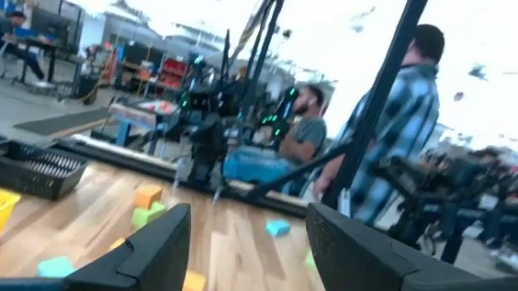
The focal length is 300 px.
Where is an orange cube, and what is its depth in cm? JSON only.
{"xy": [149, 194], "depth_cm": 57.5}
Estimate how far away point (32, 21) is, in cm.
400.4
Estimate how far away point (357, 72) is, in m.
3.60
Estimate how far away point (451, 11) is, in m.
3.08
